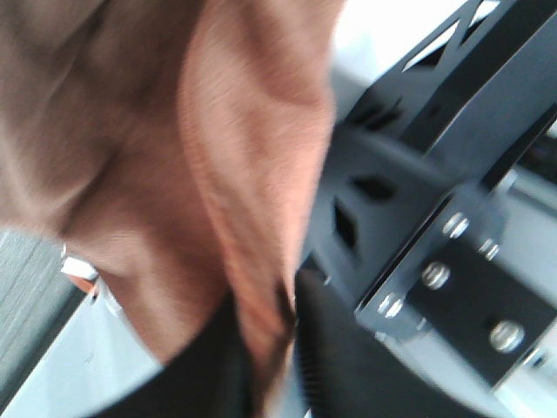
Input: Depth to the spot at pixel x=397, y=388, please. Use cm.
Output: 6.6 cm
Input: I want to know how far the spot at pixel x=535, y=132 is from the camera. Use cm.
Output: 28.9 cm
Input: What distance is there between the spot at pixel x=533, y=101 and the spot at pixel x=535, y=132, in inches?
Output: 1.0 in
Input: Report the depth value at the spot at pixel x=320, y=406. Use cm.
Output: 7.9 cm
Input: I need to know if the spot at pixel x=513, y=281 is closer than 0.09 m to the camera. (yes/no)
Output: no
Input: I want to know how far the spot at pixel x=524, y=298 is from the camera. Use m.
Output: 0.187 m
